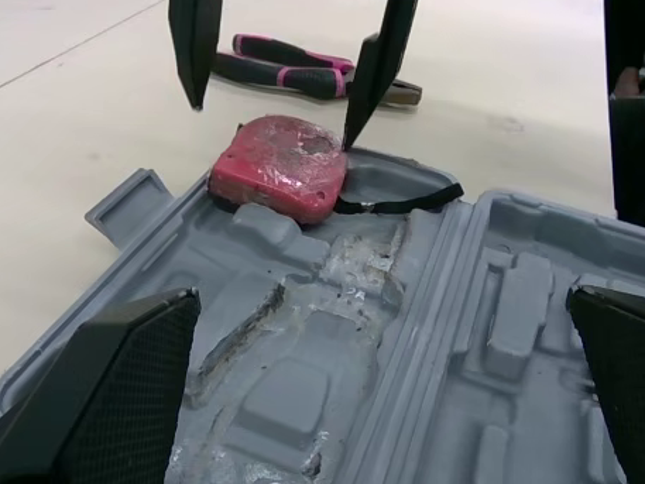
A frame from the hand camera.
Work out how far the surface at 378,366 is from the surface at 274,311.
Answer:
0.052 meters
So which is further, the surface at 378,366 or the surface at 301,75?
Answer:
The surface at 301,75
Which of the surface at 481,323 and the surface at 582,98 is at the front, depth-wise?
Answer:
The surface at 481,323
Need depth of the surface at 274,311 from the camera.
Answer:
0.235 meters
